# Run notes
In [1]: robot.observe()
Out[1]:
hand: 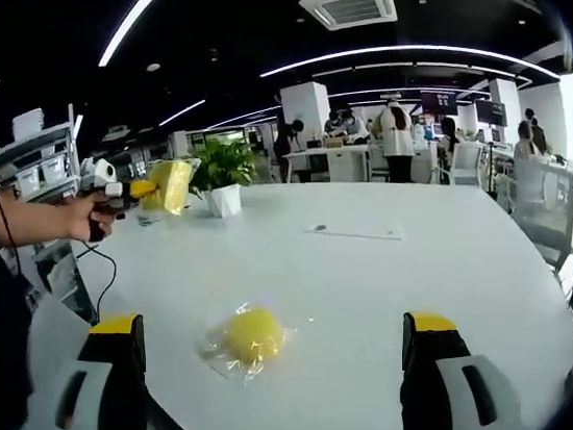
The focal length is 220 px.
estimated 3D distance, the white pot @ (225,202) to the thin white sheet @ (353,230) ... 531 mm
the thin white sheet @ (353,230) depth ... 623 mm
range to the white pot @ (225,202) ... 888 mm
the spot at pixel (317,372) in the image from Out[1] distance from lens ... 232 mm
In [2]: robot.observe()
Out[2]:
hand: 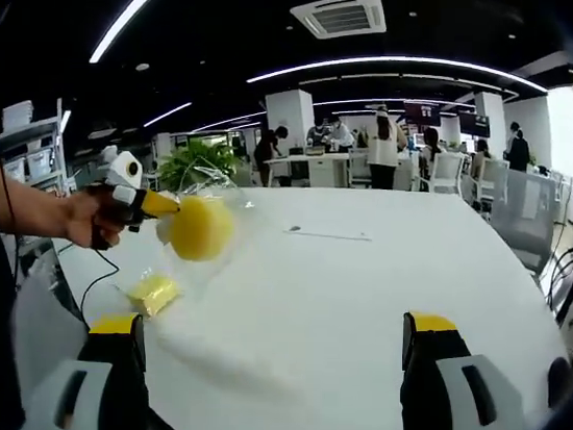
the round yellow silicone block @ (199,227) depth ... 236 mm
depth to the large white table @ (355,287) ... 390 mm
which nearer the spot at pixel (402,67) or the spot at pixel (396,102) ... the spot at pixel (402,67)
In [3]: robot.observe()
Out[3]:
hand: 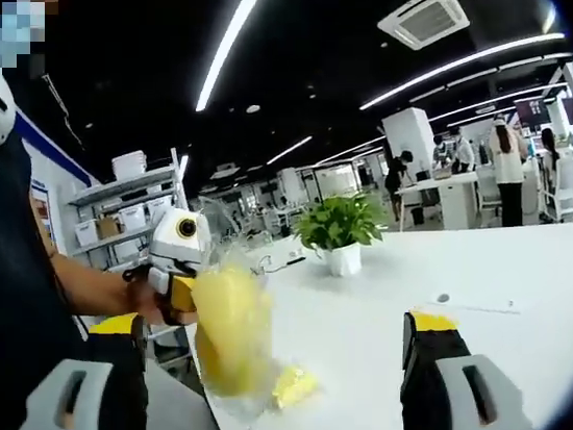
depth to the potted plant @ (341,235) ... 812 mm
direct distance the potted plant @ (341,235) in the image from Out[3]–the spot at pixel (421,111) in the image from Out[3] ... 5243 mm
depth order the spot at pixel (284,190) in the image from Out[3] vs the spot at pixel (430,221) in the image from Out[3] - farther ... the spot at pixel (284,190) in the image from Out[3]
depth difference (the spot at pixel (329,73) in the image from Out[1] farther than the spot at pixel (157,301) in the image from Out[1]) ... 3873 mm
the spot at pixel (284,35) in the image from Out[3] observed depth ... 1859 mm
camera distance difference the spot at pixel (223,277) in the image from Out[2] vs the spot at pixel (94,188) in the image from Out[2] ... 226 mm
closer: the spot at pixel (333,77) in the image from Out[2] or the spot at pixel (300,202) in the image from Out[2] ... the spot at pixel (300,202) in the image from Out[2]
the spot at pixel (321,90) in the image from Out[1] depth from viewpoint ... 4800 mm
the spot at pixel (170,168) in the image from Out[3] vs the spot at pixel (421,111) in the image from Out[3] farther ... the spot at pixel (421,111) in the image from Out[3]
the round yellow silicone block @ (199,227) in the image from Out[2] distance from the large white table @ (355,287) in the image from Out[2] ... 305 mm
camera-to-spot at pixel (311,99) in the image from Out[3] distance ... 3571 mm
